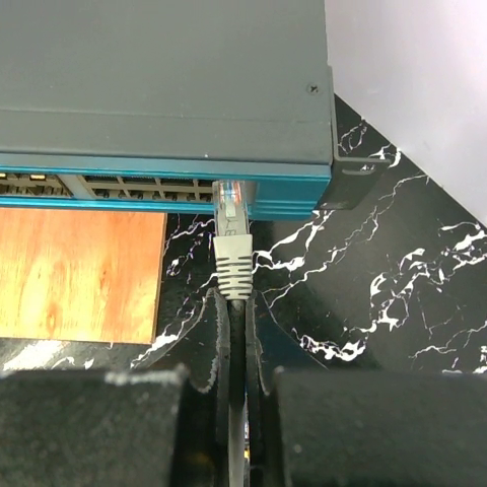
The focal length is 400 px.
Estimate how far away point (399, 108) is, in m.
0.418
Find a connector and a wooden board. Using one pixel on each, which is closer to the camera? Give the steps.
Connector: pixel (233, 240), depth ≈ 13.2 cm
Wooden board: pixel (55, 274), depth ≈ 42.6 cm
Compare the depths: 13.2 < 42.6
Closer to the camera: connector
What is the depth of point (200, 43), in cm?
14.4
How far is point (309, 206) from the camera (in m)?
0.160
